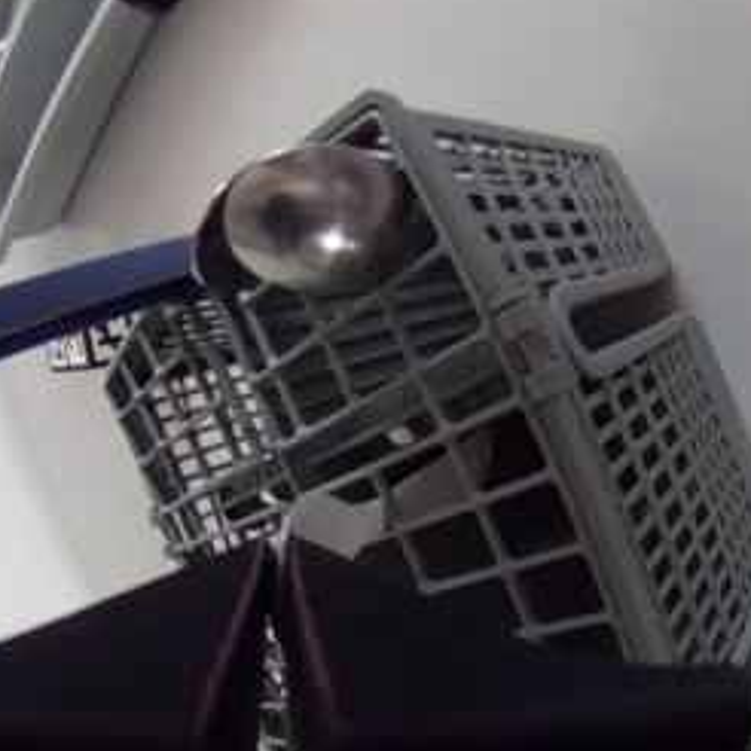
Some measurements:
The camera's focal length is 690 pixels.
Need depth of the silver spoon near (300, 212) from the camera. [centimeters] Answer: Approximately 12.0 cm.
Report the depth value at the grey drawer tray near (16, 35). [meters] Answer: 0.390 m or so.
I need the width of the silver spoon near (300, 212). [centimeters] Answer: Somewhere near 3.6 cm.
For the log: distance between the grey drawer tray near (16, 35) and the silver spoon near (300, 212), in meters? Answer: My estimate is 0.375 m.
